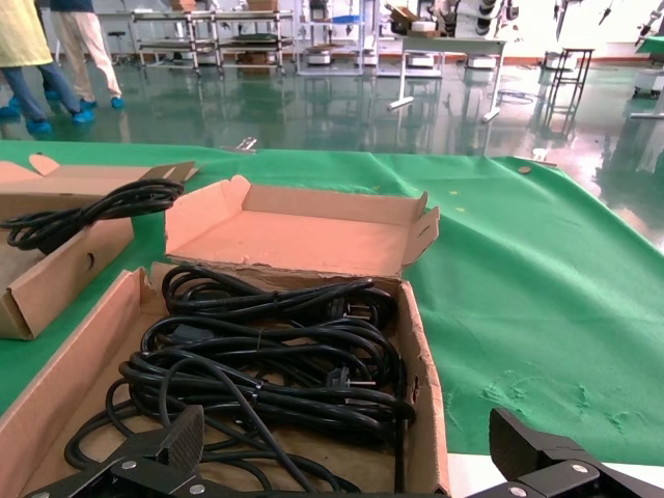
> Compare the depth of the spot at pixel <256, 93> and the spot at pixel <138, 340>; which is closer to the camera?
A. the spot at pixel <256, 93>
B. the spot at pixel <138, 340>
B
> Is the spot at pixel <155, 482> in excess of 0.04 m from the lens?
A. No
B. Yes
B
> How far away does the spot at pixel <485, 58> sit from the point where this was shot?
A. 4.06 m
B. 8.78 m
A
